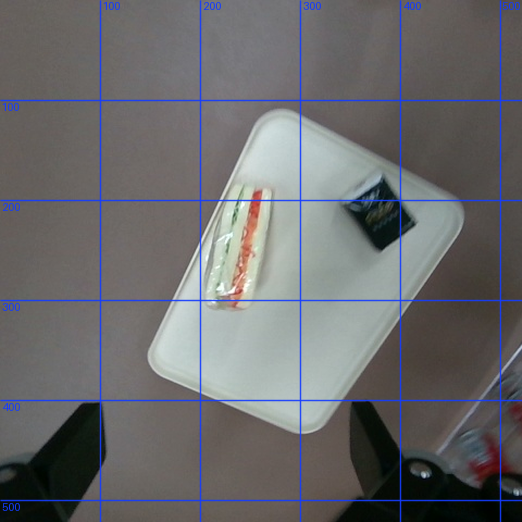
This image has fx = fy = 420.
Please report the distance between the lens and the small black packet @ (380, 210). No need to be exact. 0.45 m
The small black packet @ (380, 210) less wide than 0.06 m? Yes
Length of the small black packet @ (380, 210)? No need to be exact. 0.07 m
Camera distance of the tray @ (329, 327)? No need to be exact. 0.54 m
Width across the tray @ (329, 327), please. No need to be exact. 0.27 m
